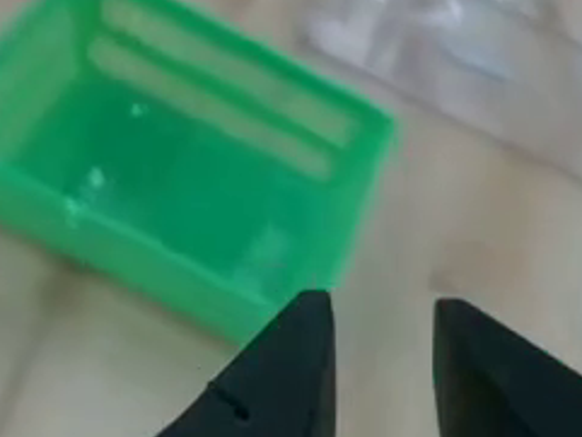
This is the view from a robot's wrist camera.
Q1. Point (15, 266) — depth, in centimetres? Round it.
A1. about 31cm

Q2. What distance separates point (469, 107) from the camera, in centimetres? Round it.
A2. about 43cm

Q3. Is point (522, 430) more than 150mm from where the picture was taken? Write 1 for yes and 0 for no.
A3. 0

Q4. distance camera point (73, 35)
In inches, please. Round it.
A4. about 13in

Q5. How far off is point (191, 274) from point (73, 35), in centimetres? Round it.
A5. about 13cm

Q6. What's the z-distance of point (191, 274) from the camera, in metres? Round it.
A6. about 0.27m

